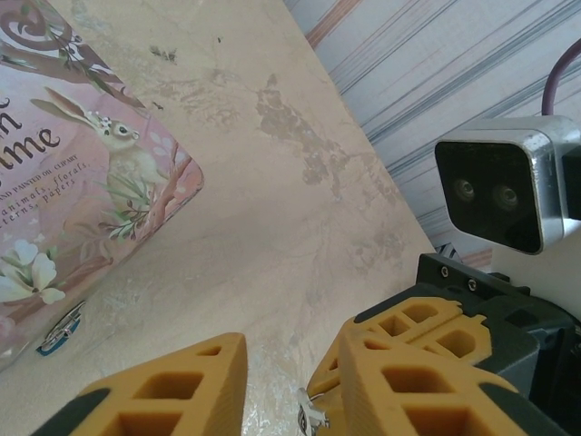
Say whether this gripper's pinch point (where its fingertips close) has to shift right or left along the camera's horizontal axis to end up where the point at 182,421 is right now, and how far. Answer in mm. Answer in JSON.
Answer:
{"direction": "left", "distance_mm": 17}

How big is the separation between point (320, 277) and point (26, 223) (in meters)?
0.30

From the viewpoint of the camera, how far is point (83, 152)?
0.20 metres

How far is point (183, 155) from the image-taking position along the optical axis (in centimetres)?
23.8

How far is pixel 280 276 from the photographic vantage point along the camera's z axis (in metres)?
0.37

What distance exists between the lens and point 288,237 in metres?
0.40

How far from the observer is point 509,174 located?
0.376ft

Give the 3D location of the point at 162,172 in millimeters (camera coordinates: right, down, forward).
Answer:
(-79, -27, 223)

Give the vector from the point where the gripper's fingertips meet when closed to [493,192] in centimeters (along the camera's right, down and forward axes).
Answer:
(7.2, -4.3, 2.9)

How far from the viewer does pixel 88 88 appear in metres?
0.21

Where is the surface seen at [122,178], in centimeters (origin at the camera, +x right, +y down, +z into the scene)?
(-9.6, -2.2, 20.4)

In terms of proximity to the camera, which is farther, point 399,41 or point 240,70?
point 399,41

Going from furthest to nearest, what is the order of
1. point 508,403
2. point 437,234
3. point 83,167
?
point 437,234 → point 83,167 → point 508,403

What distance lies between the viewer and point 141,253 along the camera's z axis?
281 mm

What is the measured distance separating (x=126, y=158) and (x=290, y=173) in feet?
0.83

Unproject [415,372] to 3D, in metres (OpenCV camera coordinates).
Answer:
(0.026, 0.032, 0.071)

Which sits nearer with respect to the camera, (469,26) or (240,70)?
(240,70)

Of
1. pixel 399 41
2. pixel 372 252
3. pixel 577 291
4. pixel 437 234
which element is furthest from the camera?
pixel 437 234

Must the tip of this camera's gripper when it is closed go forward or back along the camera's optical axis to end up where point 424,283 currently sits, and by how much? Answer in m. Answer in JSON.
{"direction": "forward", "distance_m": 0.061}

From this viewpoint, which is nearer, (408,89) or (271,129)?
(271,129)

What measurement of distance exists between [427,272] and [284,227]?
0.786 ft

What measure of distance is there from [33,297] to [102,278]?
0.03 metres

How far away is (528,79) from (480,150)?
0.53 m

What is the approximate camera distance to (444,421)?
0.06 metres

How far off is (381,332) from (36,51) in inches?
9.22

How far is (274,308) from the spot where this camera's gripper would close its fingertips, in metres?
0.26

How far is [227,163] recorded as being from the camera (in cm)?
38.1
